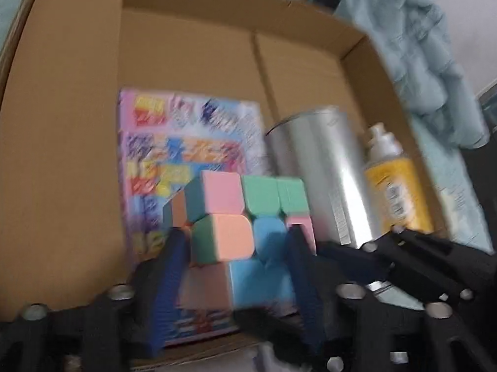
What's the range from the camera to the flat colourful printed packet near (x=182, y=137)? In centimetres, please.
Its depth is about 23.8cm.

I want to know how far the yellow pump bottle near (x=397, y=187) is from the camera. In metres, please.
It's roughly 0.269m from the lens.

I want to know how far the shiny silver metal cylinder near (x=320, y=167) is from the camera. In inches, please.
Looks like 9.5in.

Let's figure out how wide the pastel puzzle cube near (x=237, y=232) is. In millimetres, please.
Just about 24mm.

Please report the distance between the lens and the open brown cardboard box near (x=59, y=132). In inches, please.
I'd estimate 6.5in.

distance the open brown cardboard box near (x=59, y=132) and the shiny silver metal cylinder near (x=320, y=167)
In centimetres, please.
That's roughly 19.4cm.

